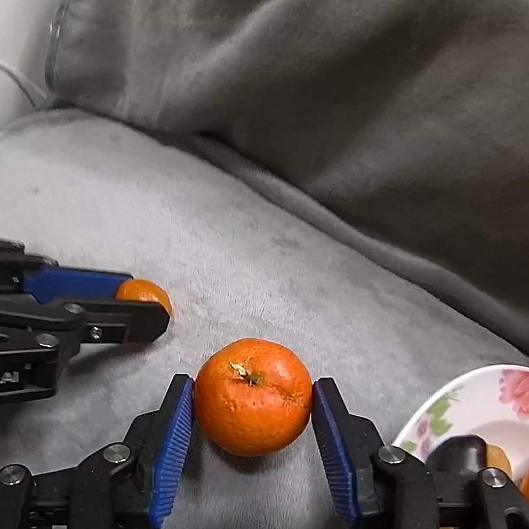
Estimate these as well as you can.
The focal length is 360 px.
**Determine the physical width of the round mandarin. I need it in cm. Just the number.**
3.9

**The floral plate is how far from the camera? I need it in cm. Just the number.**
13.7

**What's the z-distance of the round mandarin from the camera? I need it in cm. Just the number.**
10.7

